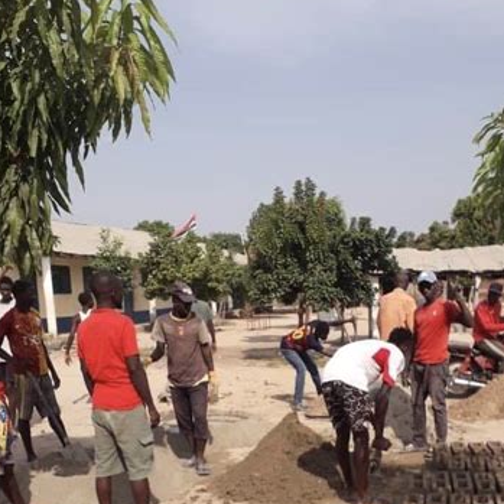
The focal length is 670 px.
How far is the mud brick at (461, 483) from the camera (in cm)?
489.1
